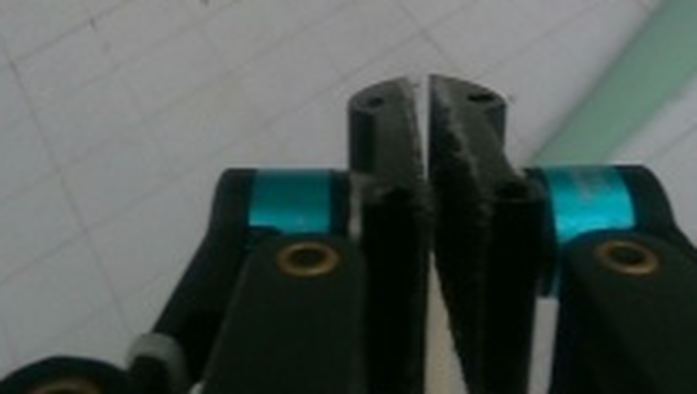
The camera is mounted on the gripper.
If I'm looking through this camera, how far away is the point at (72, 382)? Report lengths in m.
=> 0.060 m
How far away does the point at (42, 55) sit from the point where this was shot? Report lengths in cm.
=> 19.5 cm
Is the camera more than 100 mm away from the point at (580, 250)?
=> no
